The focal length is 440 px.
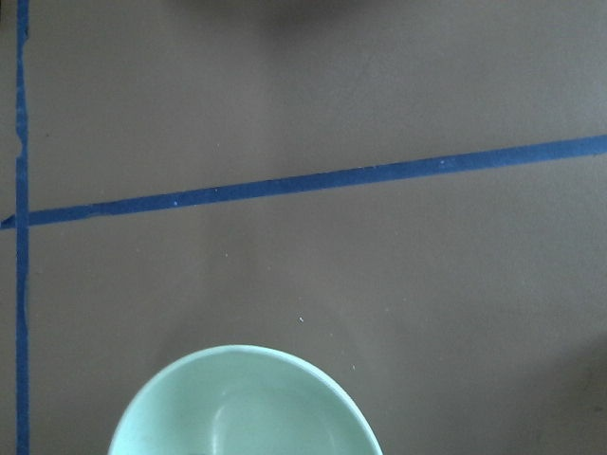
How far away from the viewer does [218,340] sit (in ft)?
0.868

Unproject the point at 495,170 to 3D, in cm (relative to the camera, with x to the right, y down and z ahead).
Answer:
(10.7, -3.1, 24.7)

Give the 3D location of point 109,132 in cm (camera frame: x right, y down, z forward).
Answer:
(-13.1, -6.3, 29.3)

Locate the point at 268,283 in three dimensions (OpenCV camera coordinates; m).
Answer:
(-0.021, 0.035, 0.263)

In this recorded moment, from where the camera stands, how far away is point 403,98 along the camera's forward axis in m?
0.260

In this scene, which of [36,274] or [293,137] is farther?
[36,274]

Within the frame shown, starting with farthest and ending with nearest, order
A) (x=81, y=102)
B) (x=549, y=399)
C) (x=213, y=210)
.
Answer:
(x=81, y=102), (x=213, y=210), (x=549, y=399)

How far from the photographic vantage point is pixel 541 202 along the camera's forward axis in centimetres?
24.1

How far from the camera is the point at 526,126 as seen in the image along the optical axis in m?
0.246

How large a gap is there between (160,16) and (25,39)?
0.348ft

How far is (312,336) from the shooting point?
0.255 m

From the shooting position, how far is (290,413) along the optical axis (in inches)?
9.48

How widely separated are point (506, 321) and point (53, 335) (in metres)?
0.278

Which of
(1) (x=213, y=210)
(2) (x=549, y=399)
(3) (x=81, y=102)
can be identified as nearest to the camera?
(2) (x=549, y=399)

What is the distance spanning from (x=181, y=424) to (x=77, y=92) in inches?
8.96

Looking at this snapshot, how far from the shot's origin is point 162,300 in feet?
0.899

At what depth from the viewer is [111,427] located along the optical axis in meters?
0.271

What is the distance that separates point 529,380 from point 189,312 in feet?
0.644

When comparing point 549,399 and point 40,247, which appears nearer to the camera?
point 549,399

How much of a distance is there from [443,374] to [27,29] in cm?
36.3

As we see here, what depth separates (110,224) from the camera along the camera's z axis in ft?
0.939

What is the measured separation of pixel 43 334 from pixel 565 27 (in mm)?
371

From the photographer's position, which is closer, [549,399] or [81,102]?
[549,399]
